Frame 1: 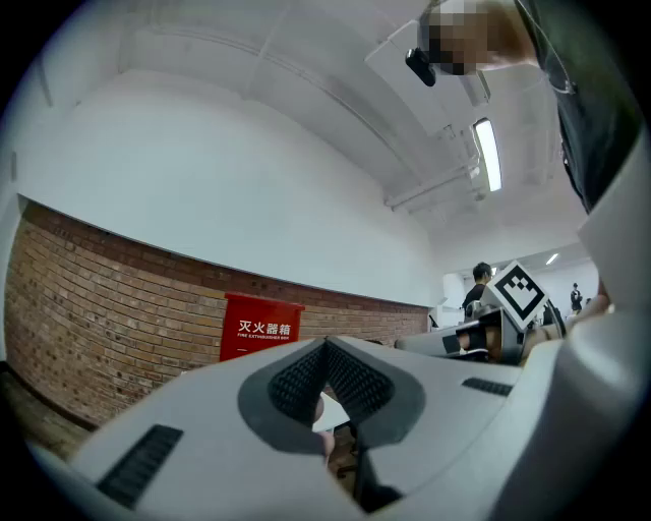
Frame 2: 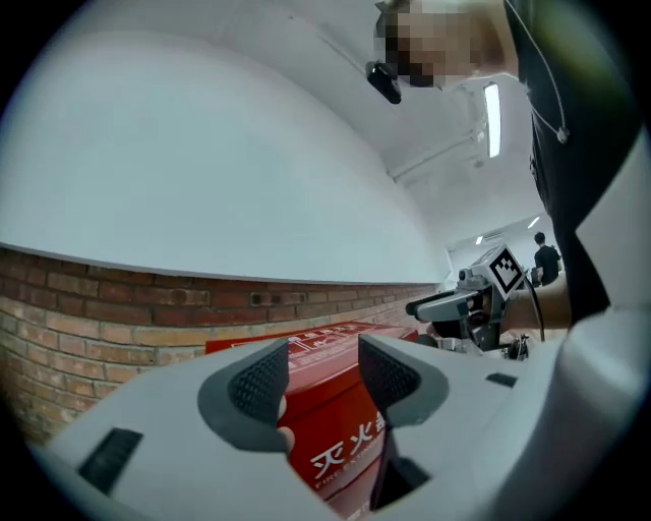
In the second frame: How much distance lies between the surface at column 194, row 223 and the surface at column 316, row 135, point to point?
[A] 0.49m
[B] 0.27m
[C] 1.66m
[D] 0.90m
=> [D]
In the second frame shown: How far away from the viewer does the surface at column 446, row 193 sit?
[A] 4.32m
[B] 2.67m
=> [B]
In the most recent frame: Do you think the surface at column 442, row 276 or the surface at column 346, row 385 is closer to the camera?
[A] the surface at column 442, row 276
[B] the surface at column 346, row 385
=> [B]
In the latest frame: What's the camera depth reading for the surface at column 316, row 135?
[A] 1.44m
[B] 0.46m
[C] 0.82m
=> [C]
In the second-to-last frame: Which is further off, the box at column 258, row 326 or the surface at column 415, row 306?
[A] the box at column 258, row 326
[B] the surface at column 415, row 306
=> [B]
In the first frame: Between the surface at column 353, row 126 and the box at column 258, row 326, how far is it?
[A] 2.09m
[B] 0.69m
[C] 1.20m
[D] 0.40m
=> [A]
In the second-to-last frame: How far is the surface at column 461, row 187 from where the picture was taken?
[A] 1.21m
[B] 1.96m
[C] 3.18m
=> [B]
